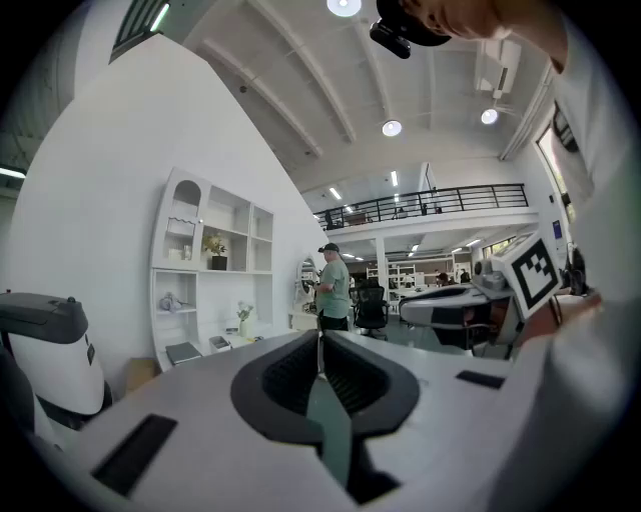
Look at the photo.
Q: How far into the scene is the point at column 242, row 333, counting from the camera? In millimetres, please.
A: 1036 mm
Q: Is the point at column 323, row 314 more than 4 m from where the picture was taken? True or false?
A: false
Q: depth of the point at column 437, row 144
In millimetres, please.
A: 3922 mm
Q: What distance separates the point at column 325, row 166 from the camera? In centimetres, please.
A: 570.0 cm
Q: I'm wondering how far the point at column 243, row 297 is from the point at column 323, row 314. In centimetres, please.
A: 90.4 cm
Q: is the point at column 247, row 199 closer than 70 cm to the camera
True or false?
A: false
